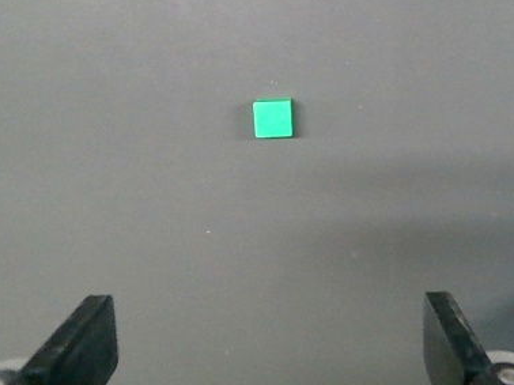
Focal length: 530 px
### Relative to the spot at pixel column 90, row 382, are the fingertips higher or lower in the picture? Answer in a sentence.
In the picture, the fingertips appear higher than the spot at pixel column 90, row 382.

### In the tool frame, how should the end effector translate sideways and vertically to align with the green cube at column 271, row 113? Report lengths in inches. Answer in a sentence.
Aligning the claw with the green cube at column 271, row 113 in gripper coordinates takes 0.9 in left and 1.8 in up.

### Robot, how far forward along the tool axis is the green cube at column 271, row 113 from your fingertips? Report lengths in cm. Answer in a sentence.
In the gripper's forward direction, the gap from the tips to the green cube at column 271, row 113 measures 35.8 cm.

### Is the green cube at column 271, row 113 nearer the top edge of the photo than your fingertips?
Yes.

